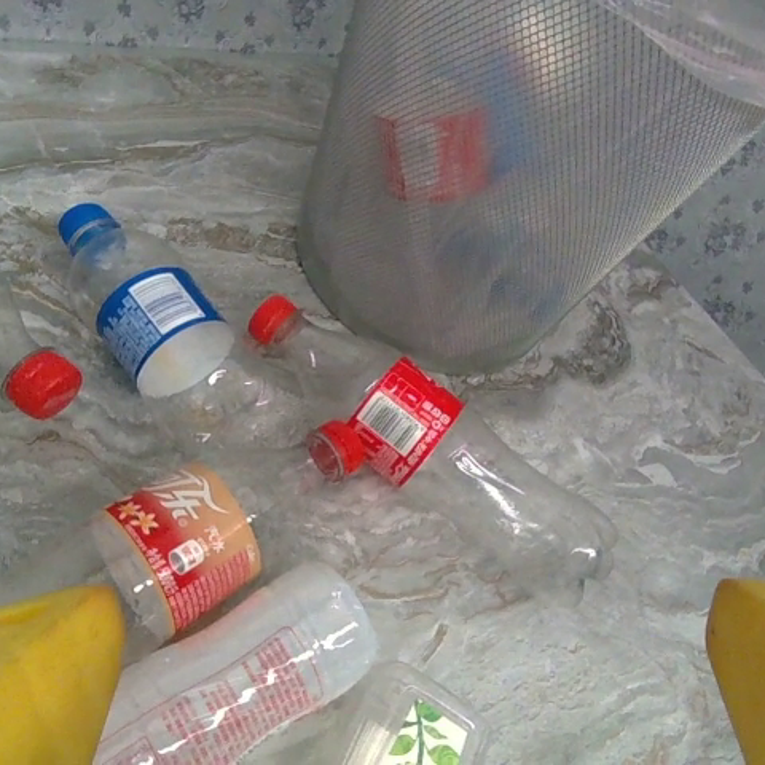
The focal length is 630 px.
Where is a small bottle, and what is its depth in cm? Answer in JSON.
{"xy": [405, 737], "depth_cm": 24.4}
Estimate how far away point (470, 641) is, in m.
0.34
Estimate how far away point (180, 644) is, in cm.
24.5
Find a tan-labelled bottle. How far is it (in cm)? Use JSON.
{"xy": [182, 542], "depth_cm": 24.8}
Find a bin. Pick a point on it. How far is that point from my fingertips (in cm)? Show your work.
Where the fingertips would meet: at (411, 618), depth ≈ 9.3 cm
Bin: at (603, 207), depth ≈ 31.4 cm
Forward = object depth - fingertip depth = 31.4 - 9.3 = 22.1 cm
Right of the fingertips ≈ 10.0 cm
Down from the fingertips ≈ -12.3 cm
Straight-line distance = sqrt(forward^2 + right^2 + down^2) = sqrt(22.1^2 + 10.0^2 + (-12.3)^2) = 27.2 cm
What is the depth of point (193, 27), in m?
0.56
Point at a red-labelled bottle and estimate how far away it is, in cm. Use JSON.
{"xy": [399, 423], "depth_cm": 33.4}
